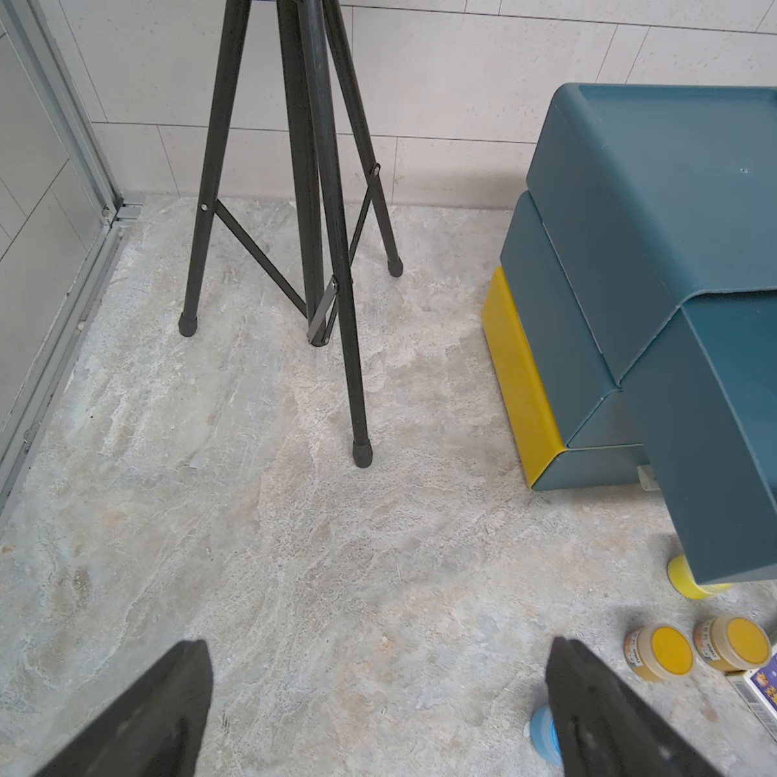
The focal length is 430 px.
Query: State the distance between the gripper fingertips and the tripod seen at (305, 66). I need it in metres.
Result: 0.263
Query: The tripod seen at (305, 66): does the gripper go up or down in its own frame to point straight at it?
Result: up
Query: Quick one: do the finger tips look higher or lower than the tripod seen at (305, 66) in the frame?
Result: lower
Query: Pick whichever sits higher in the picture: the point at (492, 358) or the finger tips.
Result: the point at (492, 358)
